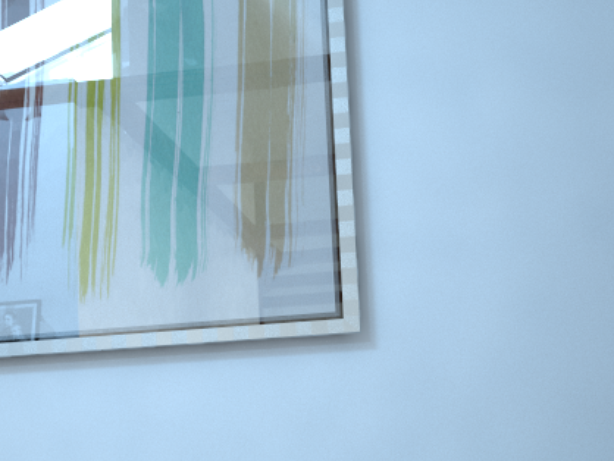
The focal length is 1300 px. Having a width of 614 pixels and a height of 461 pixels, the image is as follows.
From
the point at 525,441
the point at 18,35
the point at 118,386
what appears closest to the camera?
the point at 525,441

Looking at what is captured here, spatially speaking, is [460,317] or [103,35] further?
[103,35]

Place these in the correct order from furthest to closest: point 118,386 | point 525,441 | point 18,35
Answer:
point 18,35 → point 118,386 → point 525,441

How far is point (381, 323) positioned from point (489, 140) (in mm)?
482

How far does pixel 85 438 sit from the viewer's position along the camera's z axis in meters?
2.99

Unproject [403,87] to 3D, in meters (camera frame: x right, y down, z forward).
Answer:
(0.22, -0.33, 3.04)

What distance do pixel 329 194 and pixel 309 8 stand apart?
1.47 feet

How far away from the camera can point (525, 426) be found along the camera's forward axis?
2.83 m

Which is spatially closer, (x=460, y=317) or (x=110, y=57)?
(x=460, y=317)

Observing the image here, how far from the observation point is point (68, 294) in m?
3.04

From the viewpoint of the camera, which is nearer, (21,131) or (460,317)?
(460,317)

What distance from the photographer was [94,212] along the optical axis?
307 cm

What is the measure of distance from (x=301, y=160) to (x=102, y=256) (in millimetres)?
517

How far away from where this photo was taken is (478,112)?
9.82 ft

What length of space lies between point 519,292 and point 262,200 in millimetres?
619

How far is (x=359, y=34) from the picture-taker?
3.08 metres

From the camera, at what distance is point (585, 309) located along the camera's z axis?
2861 mm

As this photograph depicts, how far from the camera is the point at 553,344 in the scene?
2855 millimetres

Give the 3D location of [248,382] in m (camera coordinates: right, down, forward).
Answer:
(-0.13, 0.35, 2.95)

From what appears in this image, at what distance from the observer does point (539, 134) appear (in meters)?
2.96

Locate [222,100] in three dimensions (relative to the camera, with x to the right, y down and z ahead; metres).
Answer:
(-0.20, -0.30, 3.07)

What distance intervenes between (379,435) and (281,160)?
2.19 feet

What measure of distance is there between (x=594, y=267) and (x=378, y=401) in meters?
0.56
